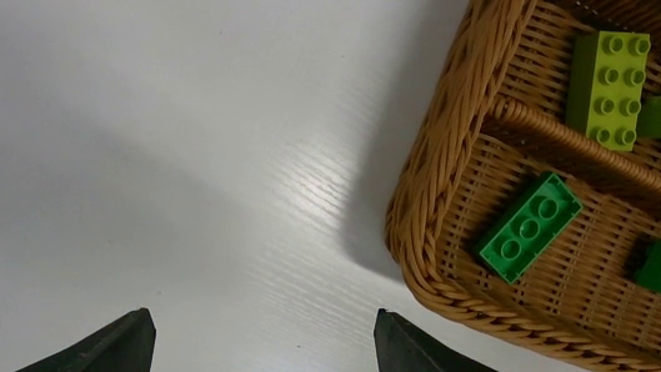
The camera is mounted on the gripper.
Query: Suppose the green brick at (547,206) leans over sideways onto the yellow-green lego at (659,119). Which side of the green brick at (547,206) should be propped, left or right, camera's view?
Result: Right
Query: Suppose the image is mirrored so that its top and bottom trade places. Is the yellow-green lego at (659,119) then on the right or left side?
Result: Right
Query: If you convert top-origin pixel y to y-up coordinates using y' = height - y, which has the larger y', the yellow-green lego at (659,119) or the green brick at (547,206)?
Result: The yellow-green lego
